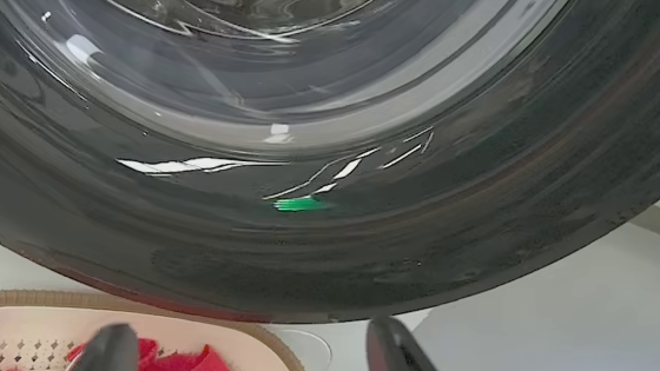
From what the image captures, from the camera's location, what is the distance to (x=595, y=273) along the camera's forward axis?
1125 mm

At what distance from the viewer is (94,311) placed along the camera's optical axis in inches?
15.11

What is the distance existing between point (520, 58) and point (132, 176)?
0.207m

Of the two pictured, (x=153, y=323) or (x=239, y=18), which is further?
(x=153, y=323)

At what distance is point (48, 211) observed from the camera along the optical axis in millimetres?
281

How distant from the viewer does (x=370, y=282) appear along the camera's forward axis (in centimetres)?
31.6

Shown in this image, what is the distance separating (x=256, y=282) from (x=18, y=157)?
0.138m

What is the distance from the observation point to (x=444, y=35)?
1.072ft

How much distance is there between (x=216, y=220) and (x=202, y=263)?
0.024 m

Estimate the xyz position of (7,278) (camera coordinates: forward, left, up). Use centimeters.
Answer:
(37.3, 22.3, -6.4)

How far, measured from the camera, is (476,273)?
312 mm

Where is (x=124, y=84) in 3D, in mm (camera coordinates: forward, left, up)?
(300, 109, 53)

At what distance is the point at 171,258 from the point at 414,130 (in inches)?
5.87

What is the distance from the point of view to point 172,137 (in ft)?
1.005

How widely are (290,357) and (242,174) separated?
0.619 feet

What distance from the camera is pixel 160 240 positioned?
0.300 metres

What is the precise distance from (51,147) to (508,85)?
0.234 metres

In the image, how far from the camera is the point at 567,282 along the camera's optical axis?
104.6 centimetres

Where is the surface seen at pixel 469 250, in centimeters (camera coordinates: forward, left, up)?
(31.4, -7.3, -3.5)

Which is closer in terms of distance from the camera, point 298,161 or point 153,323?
point 298,161

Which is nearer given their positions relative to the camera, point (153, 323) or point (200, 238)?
point (200, 238)
